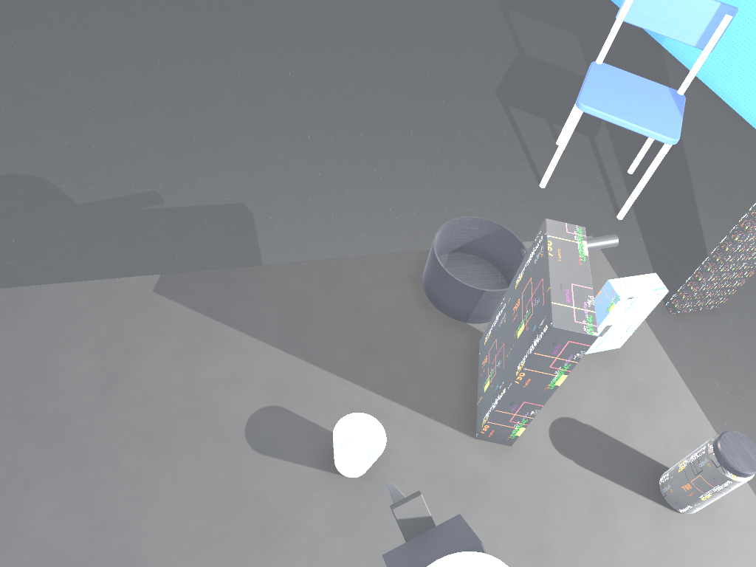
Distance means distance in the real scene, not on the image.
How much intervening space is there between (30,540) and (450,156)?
8.080 ft

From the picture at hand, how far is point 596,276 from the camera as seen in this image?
118.6cm

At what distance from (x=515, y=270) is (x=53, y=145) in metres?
2.17

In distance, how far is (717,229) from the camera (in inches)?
113.91

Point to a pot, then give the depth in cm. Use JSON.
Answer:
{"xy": [477, 265], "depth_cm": 114.4}

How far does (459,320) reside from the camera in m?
1.06

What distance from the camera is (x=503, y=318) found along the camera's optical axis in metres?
0.92

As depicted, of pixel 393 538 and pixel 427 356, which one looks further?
pixel 427 356

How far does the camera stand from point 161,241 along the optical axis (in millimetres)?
2277

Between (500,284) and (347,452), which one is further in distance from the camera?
(500,284)

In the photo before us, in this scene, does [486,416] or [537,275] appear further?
[486,416]

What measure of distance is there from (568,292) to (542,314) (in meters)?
0.04

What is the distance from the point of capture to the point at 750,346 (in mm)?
2450

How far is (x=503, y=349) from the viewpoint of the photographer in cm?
87.4

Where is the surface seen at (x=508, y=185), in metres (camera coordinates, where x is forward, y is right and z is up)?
(2.832, 0.604, 0.453)

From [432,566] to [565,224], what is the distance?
586mm

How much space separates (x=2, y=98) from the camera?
2619mm

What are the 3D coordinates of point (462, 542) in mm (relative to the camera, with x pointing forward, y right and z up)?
(332, 46, -141)
